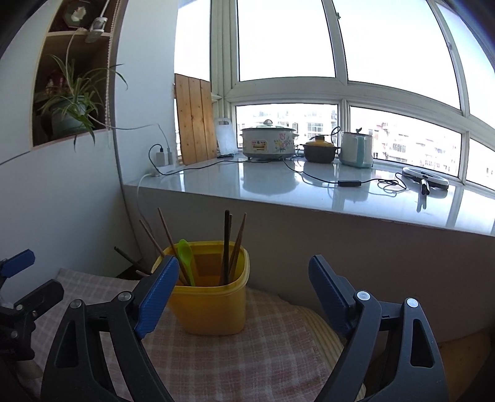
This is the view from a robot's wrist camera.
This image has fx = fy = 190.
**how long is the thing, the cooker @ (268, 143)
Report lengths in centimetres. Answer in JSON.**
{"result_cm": 23.6}

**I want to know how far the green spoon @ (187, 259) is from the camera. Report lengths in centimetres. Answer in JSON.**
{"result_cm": 31.4}

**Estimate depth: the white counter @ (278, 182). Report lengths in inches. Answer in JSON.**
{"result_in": 19.3}

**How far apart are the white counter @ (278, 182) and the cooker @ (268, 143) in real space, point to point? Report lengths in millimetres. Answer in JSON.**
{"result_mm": 363}

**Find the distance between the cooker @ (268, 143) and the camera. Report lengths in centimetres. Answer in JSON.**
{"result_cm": 78.8}

